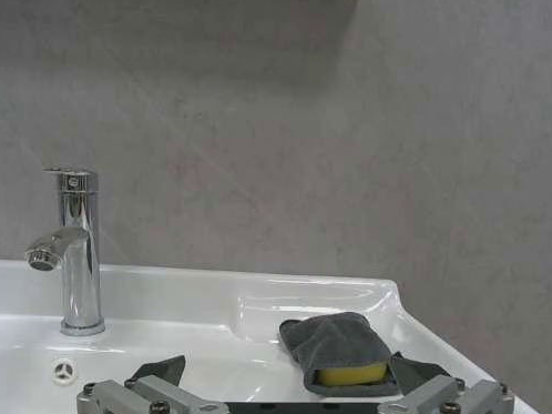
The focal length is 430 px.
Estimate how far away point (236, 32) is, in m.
0.541
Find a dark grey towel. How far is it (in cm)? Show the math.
Location: (337, 340)
Edges: (299, 362), (389, 350)
Span in pixels = sqrt((389 - 299)^2 + (362 - 350)^2) = 91 px
Actual span ≈ 9.0 cm
Distance = focal length * actual span / span in pixels = 430 * 9.0 / 91 = 42.5 cm
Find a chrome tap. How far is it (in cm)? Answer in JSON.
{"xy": [71, 245], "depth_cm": 44.8}
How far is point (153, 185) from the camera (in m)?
0.568
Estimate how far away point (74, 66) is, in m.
0.533
